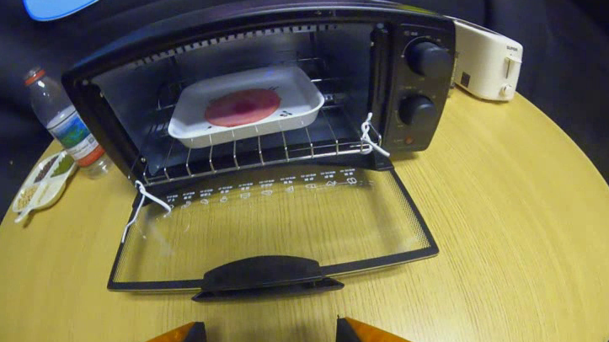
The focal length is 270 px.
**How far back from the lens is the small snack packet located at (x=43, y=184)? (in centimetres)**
34.3 centimetres

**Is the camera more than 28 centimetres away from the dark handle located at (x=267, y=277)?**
no

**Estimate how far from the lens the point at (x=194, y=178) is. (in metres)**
0.261 metres

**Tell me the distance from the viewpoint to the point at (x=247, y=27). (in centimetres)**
15.1 centimetres

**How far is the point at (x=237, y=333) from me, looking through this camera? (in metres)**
0.159 metres

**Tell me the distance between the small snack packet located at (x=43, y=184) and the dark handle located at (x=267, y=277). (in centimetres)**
51.7 centimetres

